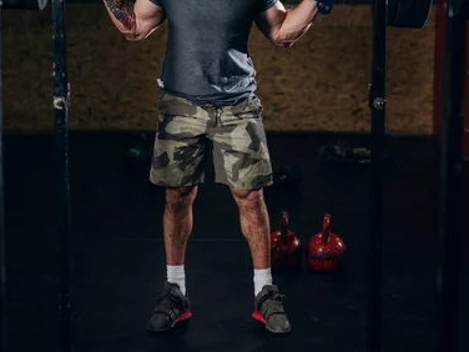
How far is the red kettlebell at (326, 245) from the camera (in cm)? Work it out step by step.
Endpoints: (326, 212), (326, 271)
Physical size ≈ 21.5 cm
Apparent size = 271 - 212 = 59 px
Focal length ≈ 900 px
Distance = focal length × physical size / apparent size = 900 × 21.5 / 59 = 328.0 cm
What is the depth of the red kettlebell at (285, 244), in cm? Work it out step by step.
Endpoints: (285, 211), (285, 271)
Physical size ≈ 22.0 cm
Apparent size = 271 - 211 = 60 px
Distance = focal length × physical size / apparent size = 900 × 22.0 / 60 = 330.0 cm
